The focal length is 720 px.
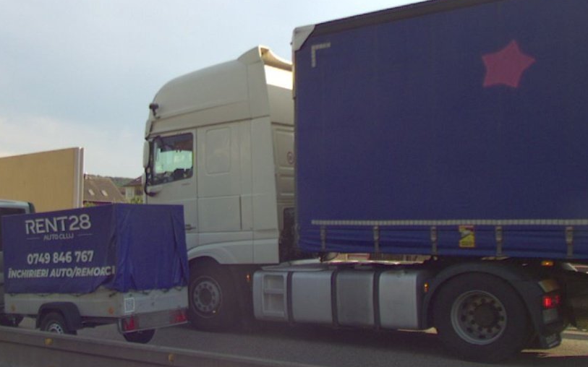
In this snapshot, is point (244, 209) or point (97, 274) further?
point (244, 209)

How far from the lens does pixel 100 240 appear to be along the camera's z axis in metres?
7.71

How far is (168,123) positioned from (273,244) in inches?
101

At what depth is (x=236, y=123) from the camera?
10.1 metres

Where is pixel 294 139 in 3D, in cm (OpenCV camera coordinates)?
(-1, -56, 974)

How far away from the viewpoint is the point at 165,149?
34.4ft

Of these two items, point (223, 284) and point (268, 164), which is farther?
point (268, 164)

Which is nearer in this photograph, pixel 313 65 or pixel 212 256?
pixel 212 256

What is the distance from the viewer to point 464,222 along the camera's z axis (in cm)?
845

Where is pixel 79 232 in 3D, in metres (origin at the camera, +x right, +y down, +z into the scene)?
(-2.42, 0.54, 7.88)

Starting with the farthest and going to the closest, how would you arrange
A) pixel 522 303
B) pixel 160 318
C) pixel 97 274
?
pixel 522 303
pixel 97 274
pixel 160 318

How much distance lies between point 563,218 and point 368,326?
2.48m

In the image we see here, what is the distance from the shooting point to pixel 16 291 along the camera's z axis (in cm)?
907

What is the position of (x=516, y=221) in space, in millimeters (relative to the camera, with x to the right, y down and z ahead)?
(2303, 405, 8188)

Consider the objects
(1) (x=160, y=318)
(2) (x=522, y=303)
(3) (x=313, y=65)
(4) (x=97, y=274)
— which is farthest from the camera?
(3) (x=313, y=65)

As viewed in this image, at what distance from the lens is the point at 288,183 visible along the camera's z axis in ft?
31.4

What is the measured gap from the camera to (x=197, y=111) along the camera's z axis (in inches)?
411

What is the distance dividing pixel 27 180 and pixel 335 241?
62.8 feet

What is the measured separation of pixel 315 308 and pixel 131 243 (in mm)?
2877

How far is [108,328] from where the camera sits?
7.36m

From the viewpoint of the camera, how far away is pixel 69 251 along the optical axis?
796 centimetres

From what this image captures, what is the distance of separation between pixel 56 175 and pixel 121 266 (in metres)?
18.2

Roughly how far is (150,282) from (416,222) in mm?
3229
